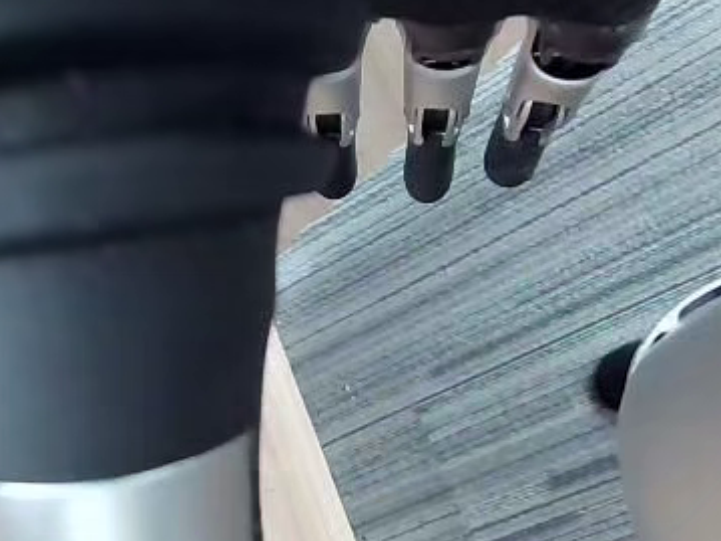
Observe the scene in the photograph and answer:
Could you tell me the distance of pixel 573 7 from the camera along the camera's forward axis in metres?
0.086

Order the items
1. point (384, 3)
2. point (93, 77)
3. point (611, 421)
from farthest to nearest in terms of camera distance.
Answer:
point (611, 421)
point (384, 3)
point (93, 77)

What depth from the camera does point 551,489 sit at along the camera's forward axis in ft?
1.811

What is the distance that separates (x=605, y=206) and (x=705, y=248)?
0.301 ft

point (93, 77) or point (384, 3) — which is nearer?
point (93, 77)

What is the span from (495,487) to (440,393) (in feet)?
0.342

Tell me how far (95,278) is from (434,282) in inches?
23.28

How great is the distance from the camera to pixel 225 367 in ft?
0.169

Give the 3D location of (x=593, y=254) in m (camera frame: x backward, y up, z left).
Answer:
(-0.576, 0.014, -0.216)

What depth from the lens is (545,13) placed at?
3.43 inches

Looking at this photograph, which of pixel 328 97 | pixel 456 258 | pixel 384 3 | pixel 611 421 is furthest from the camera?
pixel 456 258

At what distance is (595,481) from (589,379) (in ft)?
0.305

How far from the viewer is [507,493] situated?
565 mm

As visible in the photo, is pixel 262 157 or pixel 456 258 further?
pixel 456 258

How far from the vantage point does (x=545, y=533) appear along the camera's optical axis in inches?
21.54

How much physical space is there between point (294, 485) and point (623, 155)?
17.64 inches

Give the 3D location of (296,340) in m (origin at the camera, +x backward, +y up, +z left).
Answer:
(-0.674, -0.079, 0.073)

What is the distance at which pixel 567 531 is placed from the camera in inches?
21.27

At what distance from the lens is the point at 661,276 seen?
552 millimetres

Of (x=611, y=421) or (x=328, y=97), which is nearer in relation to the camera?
(x=328, y=97)

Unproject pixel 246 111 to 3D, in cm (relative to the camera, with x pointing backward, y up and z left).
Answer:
(-4.9, 1.2, 0.9)

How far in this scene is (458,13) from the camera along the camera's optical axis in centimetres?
8.2

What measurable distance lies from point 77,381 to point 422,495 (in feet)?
1.958
